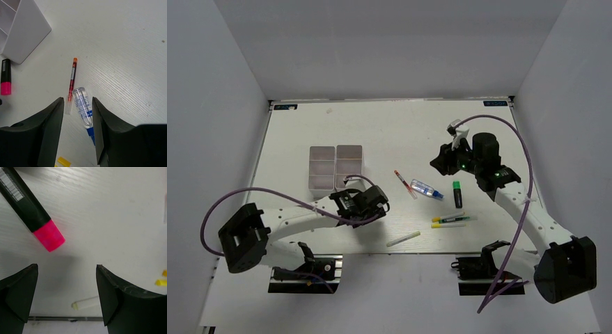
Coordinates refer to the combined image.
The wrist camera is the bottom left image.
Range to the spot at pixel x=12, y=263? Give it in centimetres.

16.8

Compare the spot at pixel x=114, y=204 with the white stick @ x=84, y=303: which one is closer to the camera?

spot at pixel x=114, y=204

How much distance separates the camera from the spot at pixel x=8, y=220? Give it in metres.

0.148

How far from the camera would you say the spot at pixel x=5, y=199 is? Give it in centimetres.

13.9

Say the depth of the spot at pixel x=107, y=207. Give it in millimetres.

184

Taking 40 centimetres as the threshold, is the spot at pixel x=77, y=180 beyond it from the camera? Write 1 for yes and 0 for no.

0

